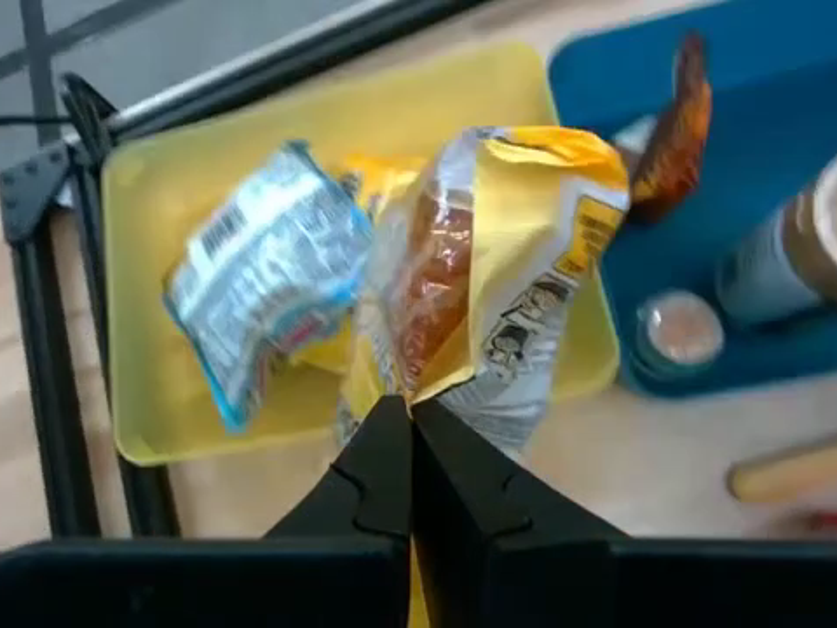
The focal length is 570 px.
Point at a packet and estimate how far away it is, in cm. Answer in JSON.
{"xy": [264, 281], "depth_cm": 28.1}
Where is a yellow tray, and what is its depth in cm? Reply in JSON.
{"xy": [394, 112], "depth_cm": 32.8}
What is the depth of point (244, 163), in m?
0.362
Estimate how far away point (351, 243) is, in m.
0.269
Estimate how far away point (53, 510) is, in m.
0.345
